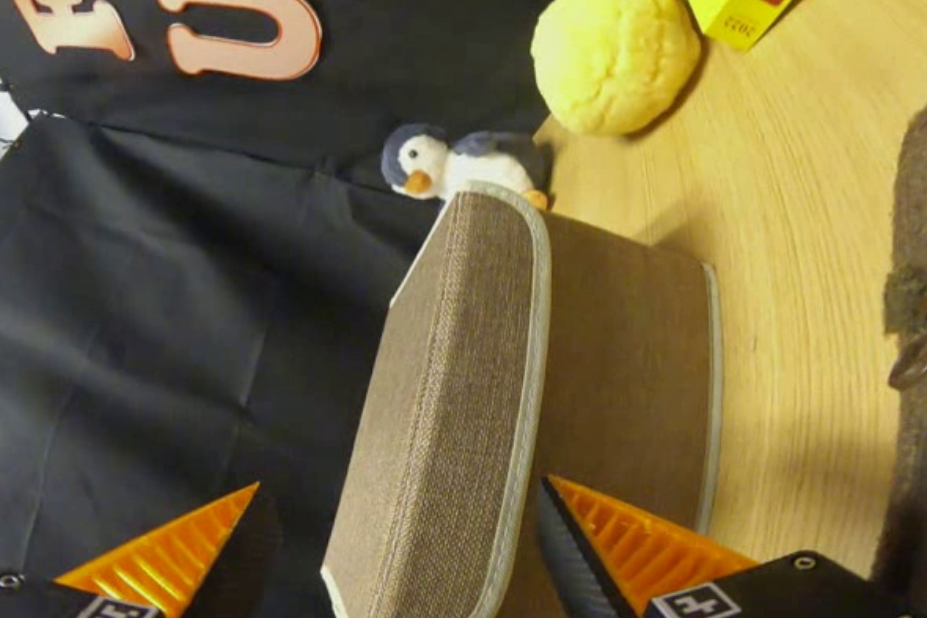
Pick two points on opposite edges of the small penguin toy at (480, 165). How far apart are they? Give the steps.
True size ≈ 20.2 cm
Edges: (382, 157), (549, 172)
Size in pixels = √((549 − 382)² + (172 − 157)²) = 168 px
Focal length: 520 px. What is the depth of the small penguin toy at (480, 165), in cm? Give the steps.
Distance = focal length × true size / size in pixels = 520 × 20.2 / 168 = 62.5 cm
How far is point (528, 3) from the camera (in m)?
0.582
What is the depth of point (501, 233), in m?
0.224
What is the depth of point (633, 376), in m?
0.232
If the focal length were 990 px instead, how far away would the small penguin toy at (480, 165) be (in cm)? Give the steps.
Distance = focal length × true size / size in pixels = 990 × 20.2 / 168 = 119.0 cm
